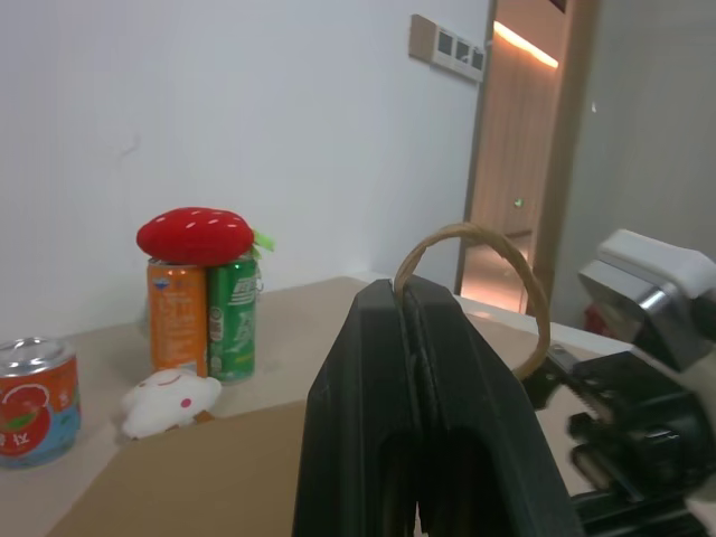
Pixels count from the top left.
Range to the point at 328,69?

832 mm.

I need to know: is the point at 385,291 over 200 mm from the camera? (Y/N)

N.

the depth at the point at 682,299?

152 mm.

